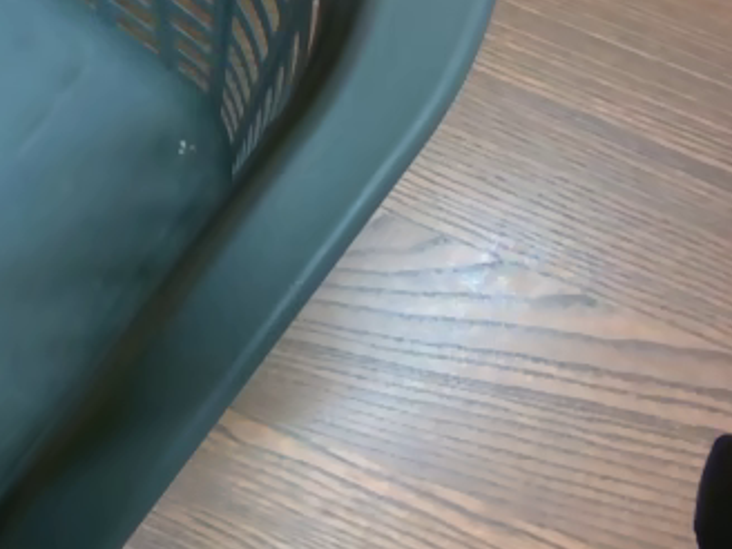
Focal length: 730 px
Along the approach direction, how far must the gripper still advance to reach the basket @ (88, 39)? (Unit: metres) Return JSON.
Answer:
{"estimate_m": 0.285}
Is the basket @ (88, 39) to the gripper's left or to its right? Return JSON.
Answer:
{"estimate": "left"}
